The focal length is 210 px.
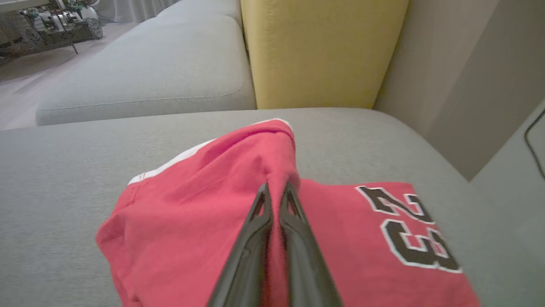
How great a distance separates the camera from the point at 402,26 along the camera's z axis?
451 mm

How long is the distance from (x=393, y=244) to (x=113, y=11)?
4283mm

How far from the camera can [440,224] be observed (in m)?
0.232

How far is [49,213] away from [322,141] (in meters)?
0.361

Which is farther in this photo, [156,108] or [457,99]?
[156,108]

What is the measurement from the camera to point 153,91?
523 millimetres

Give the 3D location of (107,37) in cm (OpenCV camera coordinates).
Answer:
(-190.2, -153.5, 232.6)

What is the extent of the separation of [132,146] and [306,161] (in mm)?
257

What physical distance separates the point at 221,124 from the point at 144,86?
31.8 centimetres

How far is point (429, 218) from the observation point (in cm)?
21.7

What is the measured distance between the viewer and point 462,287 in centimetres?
16.4

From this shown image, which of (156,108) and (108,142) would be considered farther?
(156,108)

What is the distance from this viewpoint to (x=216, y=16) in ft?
4.119

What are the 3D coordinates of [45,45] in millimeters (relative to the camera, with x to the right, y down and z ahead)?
(-2254, -1246, 1931)

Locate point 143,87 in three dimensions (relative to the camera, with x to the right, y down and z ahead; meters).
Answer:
(-0.330, -0.214, 0.529)

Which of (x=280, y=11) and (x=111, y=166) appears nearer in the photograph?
(x=111, y=166)

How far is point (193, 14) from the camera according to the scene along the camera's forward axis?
1311 mm

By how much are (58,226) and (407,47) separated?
0.657m

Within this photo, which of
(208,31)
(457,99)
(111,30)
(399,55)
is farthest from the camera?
(111,30)

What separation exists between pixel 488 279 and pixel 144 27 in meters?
1.408

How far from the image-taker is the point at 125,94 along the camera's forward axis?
0.514 m

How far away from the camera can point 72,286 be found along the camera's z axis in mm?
172

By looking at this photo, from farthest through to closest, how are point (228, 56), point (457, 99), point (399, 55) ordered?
1. point (228, 56)
2. point (399, 55)
3. point (457, 99)
